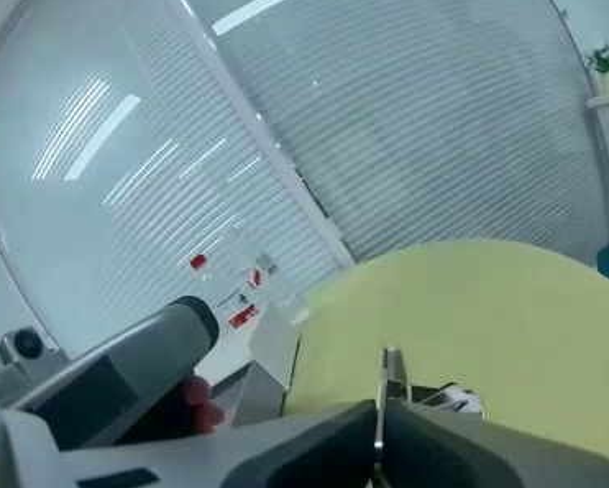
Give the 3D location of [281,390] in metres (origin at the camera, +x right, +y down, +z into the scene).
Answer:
(-0.039, 0.191, 0.302)

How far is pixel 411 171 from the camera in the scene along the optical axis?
604 mm

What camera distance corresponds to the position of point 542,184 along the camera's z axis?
0.56 meters

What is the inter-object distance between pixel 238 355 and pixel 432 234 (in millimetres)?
571

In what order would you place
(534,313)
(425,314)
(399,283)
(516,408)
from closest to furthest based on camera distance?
(516,408)
(534,313)
(425,314)
(399,283)

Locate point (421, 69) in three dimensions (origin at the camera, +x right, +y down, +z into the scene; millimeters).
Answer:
(272, -471, 544)

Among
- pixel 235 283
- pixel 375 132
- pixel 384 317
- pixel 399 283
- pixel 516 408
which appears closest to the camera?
pixel 516 408

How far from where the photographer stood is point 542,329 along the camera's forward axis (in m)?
0.14

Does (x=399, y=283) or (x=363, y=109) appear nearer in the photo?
(x=399, y=283)

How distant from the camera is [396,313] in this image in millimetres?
315

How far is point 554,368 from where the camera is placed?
103 millimetres

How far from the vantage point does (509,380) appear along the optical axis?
125 millimetres

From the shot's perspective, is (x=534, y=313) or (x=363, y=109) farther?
(x=363, y=109)

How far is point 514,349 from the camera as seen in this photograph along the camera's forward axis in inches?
5.62

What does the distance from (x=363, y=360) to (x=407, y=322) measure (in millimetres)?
74

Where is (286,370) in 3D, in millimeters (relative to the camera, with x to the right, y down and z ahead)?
(-33, 179, 335)

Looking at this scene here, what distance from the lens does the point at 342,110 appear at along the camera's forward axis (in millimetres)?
591

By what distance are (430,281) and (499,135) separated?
1.879ft

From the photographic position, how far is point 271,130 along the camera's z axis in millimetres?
616

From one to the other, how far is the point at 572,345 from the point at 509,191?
2.215ft

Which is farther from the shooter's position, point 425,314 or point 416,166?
point 416,166

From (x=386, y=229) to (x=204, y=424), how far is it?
610 mm

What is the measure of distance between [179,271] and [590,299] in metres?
0.85
